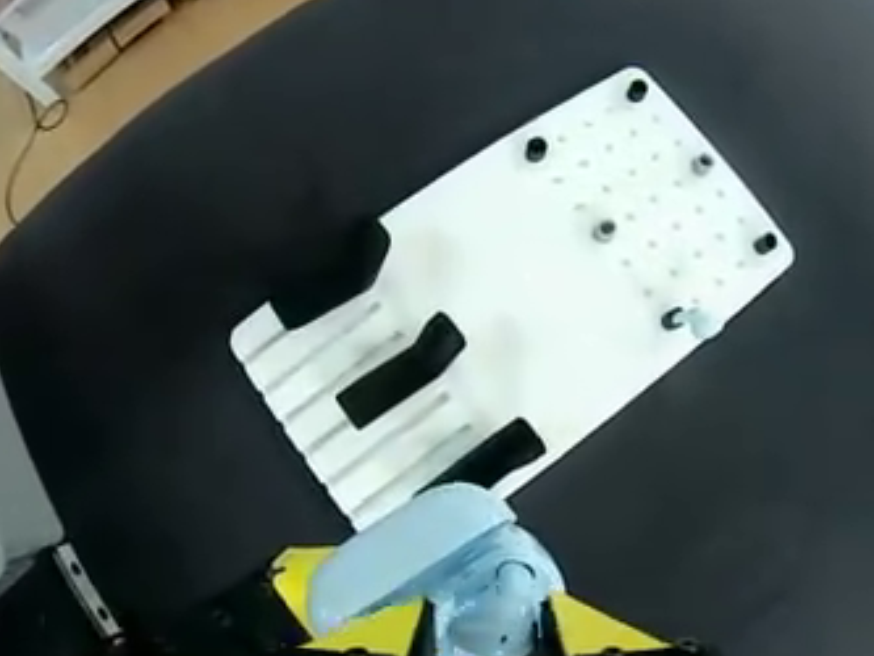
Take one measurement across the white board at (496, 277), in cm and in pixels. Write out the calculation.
Physical size ≈ 15.8 cm
Edge pixels: (433, 185), (597, 425)
Size in the image = sqrt((597 - 433)^2 + (425 - 185)^2) = 291 px
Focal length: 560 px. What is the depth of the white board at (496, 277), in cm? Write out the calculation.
Distance = focal length * physical size / size in the image = 560 * 15.8 / 291 = 30.4 cm
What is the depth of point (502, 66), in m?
0.300
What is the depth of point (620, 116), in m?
0.298
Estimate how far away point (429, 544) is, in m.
0.105
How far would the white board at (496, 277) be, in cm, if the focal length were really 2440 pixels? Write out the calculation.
Distance = focal length * physical size / size in the image = 2440 * 15.8 / 291 = 132.5 cm
